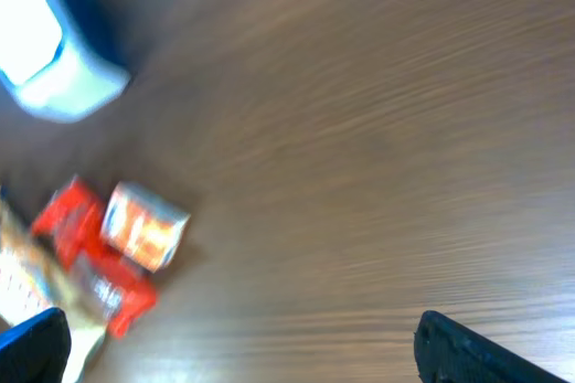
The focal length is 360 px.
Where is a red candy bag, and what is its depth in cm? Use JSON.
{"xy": [123, 294], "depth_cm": 33.4}
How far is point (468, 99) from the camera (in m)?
0.24
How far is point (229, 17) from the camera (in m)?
0.31
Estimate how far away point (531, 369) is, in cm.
6.4
